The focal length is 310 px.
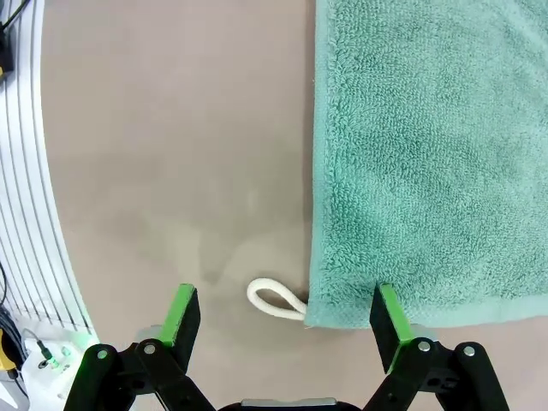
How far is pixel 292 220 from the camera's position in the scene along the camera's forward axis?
0.466 feet

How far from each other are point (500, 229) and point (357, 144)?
0.091 m

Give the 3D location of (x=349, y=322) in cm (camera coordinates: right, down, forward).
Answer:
(4.0, 5.9, 15.7)

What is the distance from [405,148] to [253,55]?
0.077m

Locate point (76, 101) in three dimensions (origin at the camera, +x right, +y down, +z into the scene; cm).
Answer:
(-10.4, -5.8, 13.1)

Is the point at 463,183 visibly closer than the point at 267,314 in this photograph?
Yes

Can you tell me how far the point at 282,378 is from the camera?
178mm

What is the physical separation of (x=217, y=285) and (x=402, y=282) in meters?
0.096

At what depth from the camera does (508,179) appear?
124mm

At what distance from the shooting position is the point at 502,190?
12.6 centimetres

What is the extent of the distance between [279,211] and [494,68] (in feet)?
0.410

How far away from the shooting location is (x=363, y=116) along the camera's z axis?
0.404 ft

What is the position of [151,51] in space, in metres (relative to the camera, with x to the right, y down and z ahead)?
(-0.056, -0.073, 0.121)

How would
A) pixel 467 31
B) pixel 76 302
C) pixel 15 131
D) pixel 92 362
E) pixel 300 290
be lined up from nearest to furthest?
pixel 92 362
pixel 467 31
pixel 300 290
pixel 15 131
pixel 76 302

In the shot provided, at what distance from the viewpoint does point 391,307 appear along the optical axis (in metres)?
0.113

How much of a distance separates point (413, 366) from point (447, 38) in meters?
0.131

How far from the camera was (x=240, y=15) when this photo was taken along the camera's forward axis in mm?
113

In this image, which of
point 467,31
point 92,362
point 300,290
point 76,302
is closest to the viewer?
point 92,362

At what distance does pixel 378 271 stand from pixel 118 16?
17.9 centimetres

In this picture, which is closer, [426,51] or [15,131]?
[426,51]

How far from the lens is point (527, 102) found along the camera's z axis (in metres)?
0.110

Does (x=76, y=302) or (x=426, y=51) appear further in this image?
(x=76, y=302)

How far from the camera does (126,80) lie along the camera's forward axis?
0.126 m
